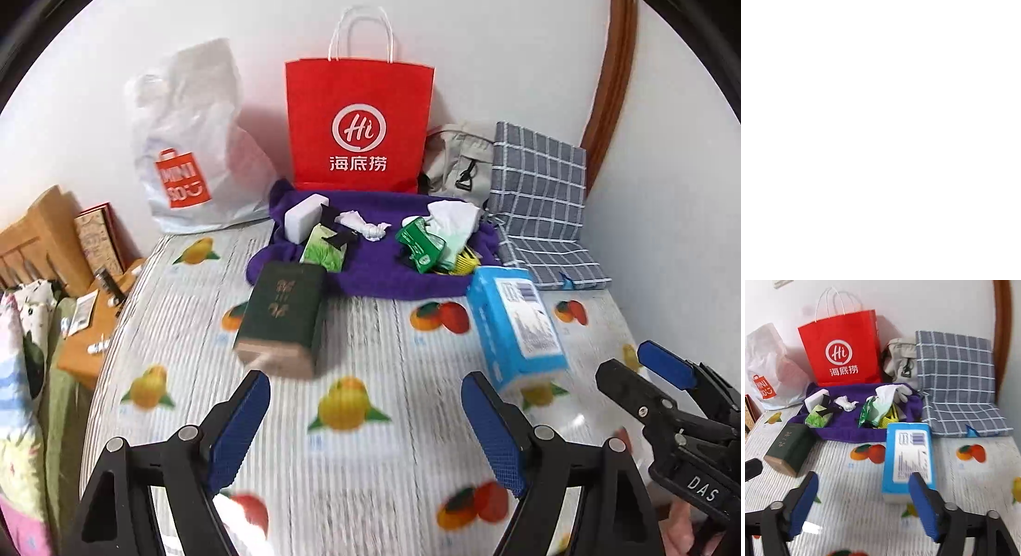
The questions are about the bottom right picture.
From the lens, the purple towel @ (850,430) is about 14 inches away.
From the camera's viewpoint, the farther of the red paper bag @ (842,350) and the blue tissue pack @ (908,459) is the red paper bag.
In camera coordinates, the spot at pixel (871,474) has a depth of 12 inches.
Comparing the folded grey checked cloth @ (955,381) with the dark green tissue pack @ (789,448), the nearer to the camera is the dark green tissue pack.
Looking through the camera, the spot at pixel (865,470) is about 13 inches away.
The camera's distance to the spot at pixel (878,495) comes out to 11 inches.
Along the optical axis, the spot at pixel (974,450) is offset behind the spot at pixel (946,522) by 11 inches.
